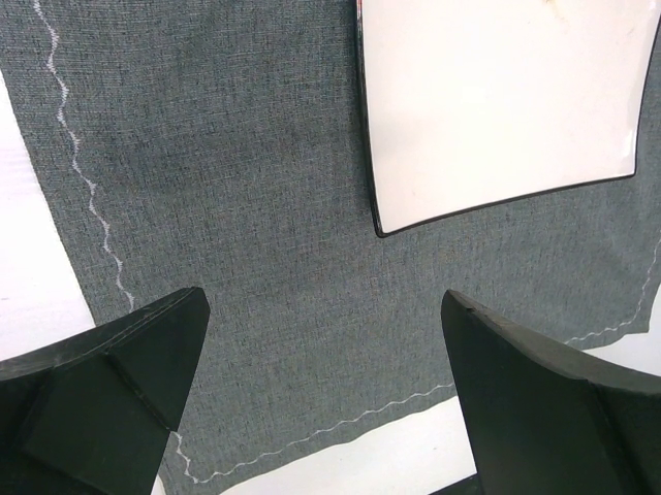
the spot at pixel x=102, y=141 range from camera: 18 cm
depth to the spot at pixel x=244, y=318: 25 cm
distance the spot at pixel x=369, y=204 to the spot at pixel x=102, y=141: 15 cm
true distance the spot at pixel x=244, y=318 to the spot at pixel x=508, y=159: 20 cm
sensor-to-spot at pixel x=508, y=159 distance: 26 cm
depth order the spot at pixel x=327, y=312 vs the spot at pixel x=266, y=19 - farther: The spot at pixel x=327, y=312
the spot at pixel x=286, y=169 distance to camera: 22 cm
